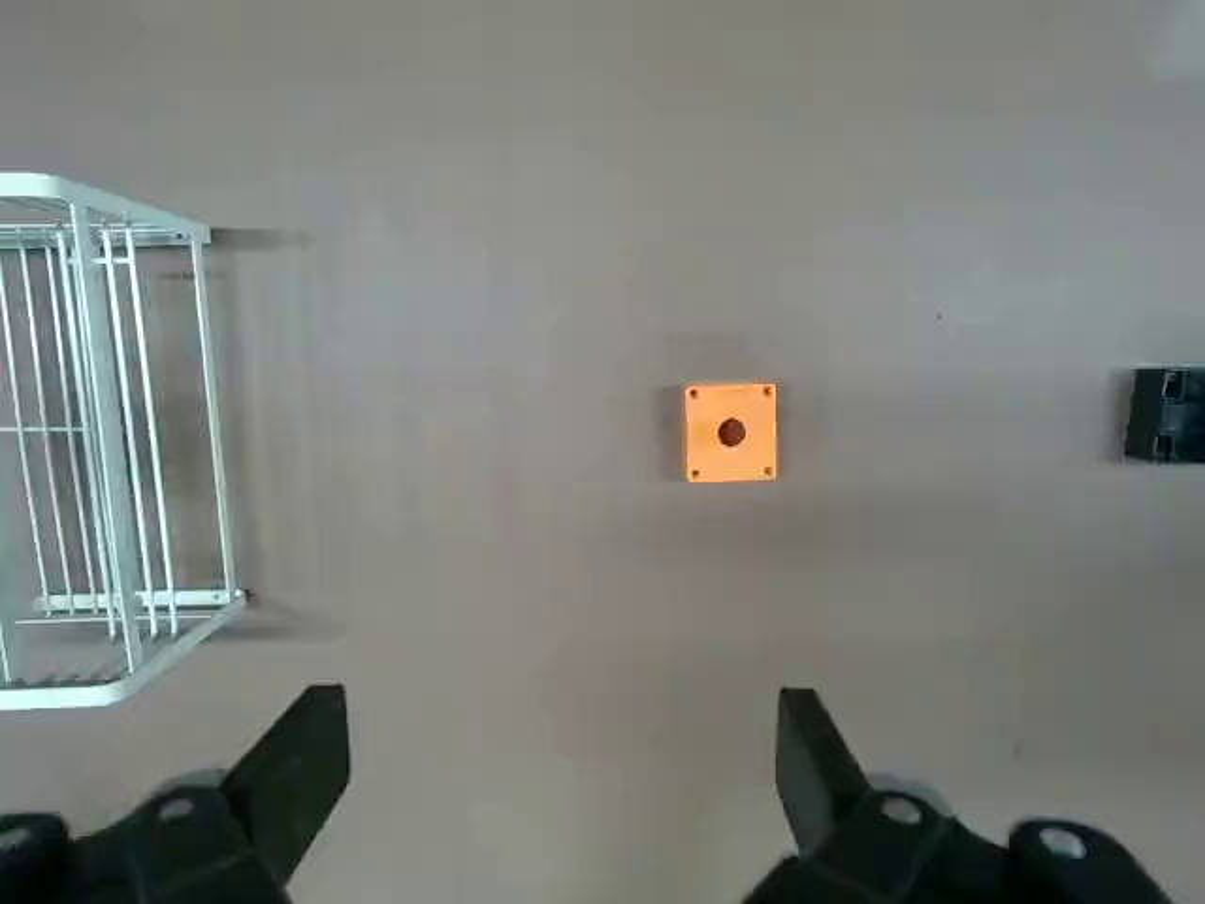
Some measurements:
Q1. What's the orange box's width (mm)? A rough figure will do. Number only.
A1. 72

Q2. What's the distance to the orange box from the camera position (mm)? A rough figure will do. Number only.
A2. 577

